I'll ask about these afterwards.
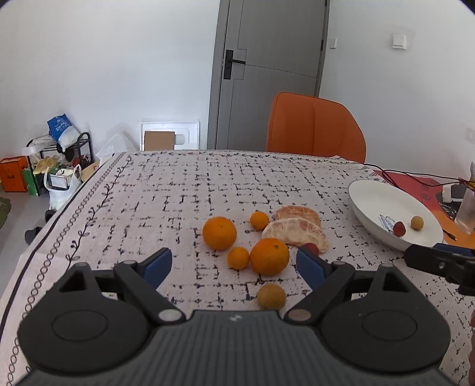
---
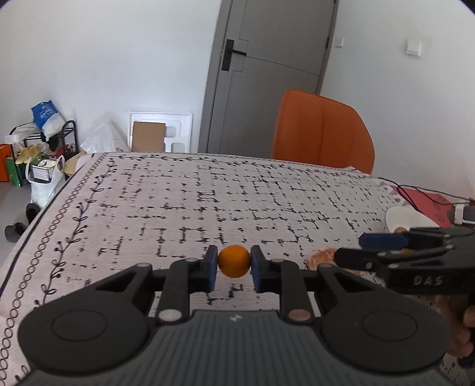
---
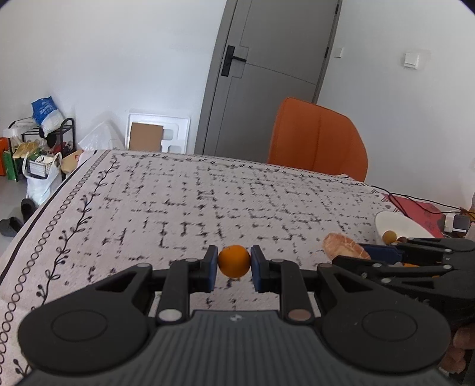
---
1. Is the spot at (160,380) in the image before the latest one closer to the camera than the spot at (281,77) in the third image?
yes
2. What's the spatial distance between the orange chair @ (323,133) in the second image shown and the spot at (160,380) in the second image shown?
~84.7 cm
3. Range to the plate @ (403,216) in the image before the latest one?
~30.5 cm
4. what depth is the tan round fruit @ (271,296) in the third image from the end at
~18.2 cm
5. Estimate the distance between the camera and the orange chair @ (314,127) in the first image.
~83.3 cm
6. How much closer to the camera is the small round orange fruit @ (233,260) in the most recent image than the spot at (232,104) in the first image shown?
145.3 cm
